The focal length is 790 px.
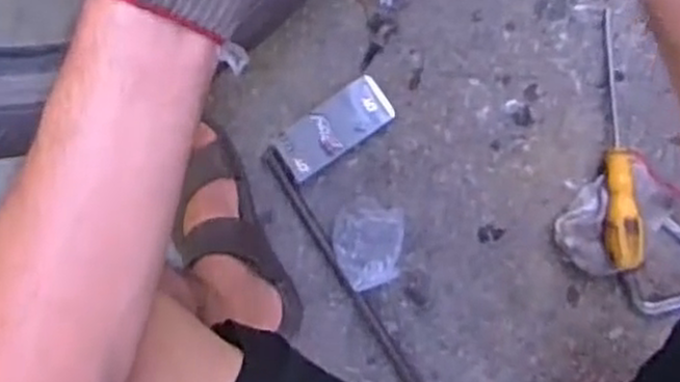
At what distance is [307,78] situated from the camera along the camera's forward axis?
0.853m

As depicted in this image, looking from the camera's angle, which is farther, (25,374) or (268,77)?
(268,77)

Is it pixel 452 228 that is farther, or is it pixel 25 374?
pixel 452 228

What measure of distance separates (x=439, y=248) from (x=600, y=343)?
7.53 inches

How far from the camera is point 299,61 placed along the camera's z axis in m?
0.850

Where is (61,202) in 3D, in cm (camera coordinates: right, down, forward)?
(-11.8, 0.4, 33.4)

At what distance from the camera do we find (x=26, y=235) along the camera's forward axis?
333 millimetres

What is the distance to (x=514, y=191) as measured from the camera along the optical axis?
2.712 feet

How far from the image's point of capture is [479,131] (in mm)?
824

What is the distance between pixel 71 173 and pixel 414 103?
54.5cm

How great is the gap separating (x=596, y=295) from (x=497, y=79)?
0.248 metres

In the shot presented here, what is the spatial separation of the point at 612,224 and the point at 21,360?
59.8 centimetres

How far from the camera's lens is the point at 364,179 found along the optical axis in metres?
0.857

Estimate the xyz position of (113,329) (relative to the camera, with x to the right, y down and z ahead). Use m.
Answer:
(-0.100, 0.060, 0.352)

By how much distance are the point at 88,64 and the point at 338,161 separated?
1.764 feet

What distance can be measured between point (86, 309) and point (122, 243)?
0.103 ft

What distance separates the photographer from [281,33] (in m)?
0.844

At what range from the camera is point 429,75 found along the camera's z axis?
0.825 m

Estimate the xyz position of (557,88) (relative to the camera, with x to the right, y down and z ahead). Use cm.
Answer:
(22.4, -10.7, 80.5)

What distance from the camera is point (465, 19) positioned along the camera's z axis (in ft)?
2.660
